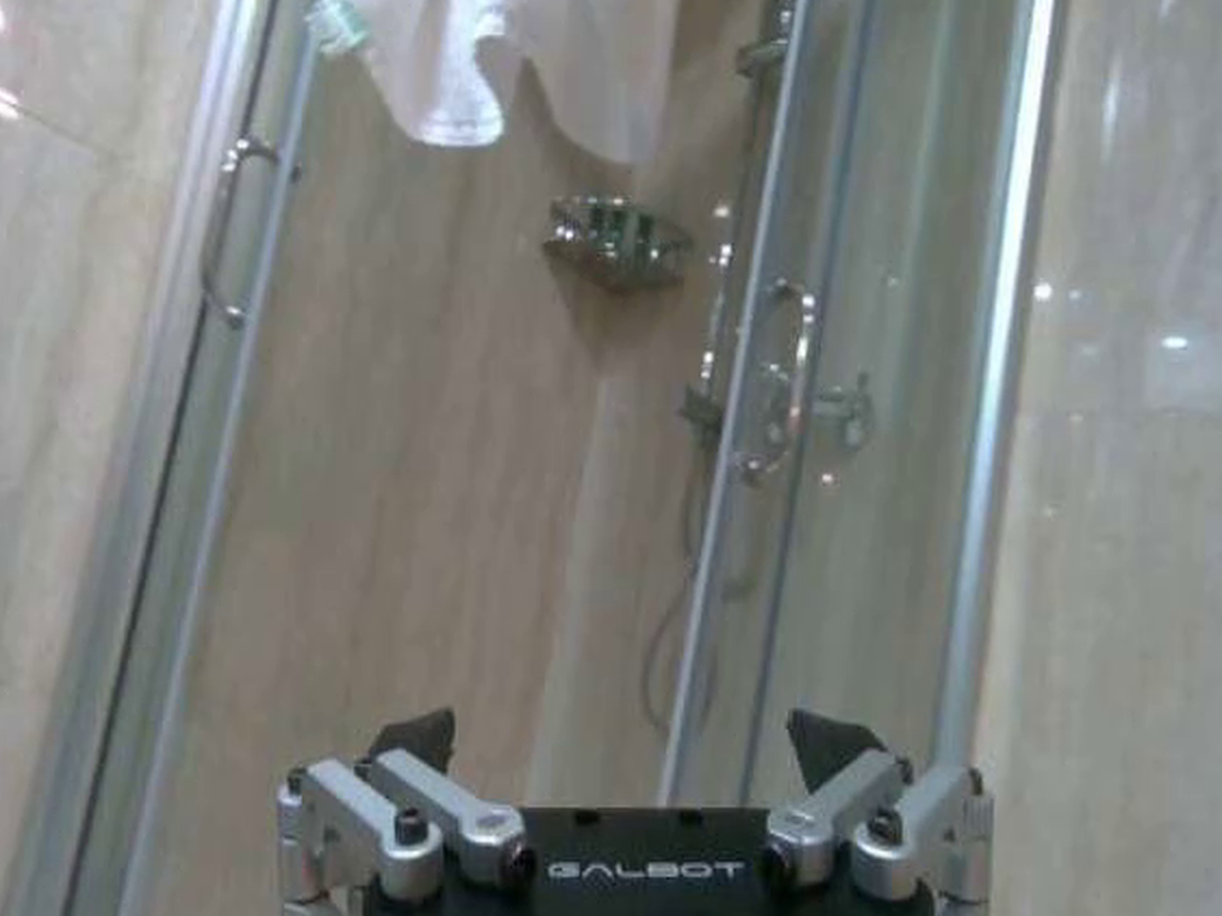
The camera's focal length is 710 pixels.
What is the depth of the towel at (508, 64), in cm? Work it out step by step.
Real size ~ 25.7 cm
Edges: (367, 64), (669, 64)
Apparent size = 669 - 367 = 302 px
Depth = focal length * real size / apparent size = 710 * 25.7 / 302 = 60.4 cm
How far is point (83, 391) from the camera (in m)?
1.024
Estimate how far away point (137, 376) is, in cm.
104.8
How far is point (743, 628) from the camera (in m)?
1.155
